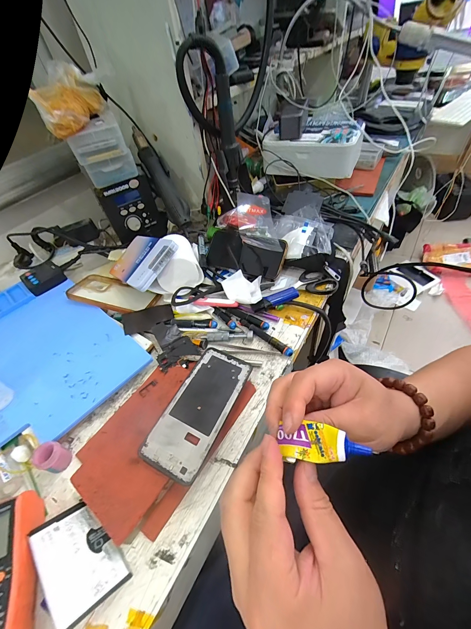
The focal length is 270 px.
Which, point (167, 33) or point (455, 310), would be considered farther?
point (455, 310)

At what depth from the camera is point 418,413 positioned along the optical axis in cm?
25.8

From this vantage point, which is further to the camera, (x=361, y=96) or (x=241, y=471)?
(x=361, y=96)

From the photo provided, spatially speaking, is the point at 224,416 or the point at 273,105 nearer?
the point at 224,416

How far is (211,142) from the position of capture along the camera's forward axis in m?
0.596

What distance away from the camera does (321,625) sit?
14.1cm

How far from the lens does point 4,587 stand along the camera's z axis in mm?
240

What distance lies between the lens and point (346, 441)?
0.190 metres

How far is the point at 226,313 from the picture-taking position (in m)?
0.469

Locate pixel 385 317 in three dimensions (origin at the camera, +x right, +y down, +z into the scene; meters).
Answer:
(0.764, 0.014, 1.358)

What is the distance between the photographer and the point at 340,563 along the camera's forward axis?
0.159 m

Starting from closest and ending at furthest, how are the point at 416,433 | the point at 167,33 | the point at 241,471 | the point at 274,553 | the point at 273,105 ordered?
1. the point at 274,553
2. the point at 241,471
3. the point at 416,433
4. the point at 167,33
5. the point at 273,105

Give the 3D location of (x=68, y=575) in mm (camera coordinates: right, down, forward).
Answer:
(-157, 245, 251)

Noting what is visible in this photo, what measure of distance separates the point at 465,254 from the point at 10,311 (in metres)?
2.057

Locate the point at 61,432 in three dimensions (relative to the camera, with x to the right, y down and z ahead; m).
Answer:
(-0.226, 0.153, 0.346)

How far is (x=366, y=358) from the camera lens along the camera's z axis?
1.120 meters

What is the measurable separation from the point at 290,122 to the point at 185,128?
24.9 cm

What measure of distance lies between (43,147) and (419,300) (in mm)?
1632

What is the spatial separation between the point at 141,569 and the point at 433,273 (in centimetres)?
179.5

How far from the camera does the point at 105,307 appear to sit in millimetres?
495

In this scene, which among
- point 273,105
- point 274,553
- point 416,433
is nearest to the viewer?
point 274,553

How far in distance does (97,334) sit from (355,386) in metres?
0.402

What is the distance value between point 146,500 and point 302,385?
0.211m
